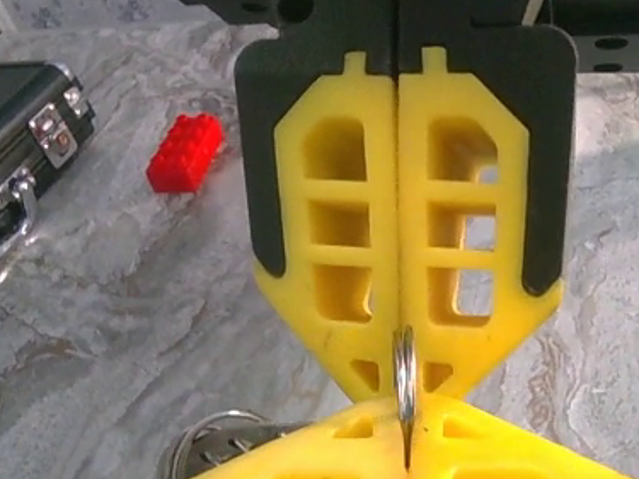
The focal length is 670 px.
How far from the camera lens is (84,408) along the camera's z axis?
0.359 metres

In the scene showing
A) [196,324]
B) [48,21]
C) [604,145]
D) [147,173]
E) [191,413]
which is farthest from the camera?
[48,21]

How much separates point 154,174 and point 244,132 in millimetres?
374

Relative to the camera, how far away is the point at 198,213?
450 millimetres

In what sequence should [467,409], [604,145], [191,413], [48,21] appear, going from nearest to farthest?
[467,409] < [191,413] < [604,145] < [48,21]

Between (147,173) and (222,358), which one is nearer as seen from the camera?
(222,358)

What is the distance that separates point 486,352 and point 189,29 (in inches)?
24.13

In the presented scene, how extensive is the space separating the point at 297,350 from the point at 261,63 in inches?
10.38

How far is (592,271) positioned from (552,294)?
271mm

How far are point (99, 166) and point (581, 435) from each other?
0.385 meters

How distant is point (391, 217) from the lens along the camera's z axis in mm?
104

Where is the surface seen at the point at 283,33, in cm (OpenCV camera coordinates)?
(-0.6, -3.2, 10.4)

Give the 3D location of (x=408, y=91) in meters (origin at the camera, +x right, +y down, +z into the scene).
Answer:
(0.013, -0.022, 0.097)

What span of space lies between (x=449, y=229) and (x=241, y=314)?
0.935ft

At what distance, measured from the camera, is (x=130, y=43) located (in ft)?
2.168

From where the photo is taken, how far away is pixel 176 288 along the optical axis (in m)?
0.406

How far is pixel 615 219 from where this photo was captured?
36.8cm

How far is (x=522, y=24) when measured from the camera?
0.297 ft

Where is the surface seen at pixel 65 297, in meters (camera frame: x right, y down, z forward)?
(-0.150, 0.034, 0.420)

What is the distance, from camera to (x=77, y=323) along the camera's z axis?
40.3 cm

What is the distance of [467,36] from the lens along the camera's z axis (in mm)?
92

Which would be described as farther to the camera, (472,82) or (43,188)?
(43,188)
